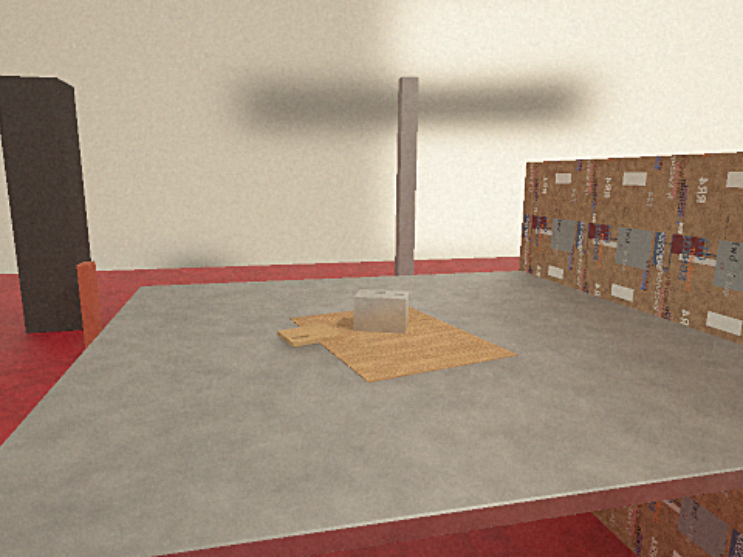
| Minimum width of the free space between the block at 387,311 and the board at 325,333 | 0.043 m |
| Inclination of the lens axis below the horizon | 11 degrees |
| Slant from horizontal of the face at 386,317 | 90 degrees |
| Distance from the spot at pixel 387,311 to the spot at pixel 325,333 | 0.136 m |
